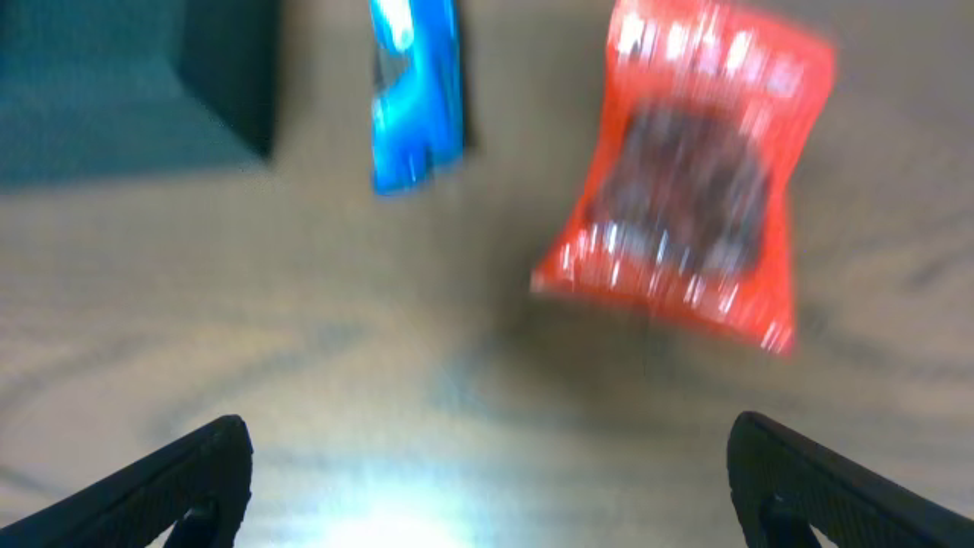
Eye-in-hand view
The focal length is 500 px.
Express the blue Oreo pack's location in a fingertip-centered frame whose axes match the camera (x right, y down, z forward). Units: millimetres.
(-29, -111, 127)
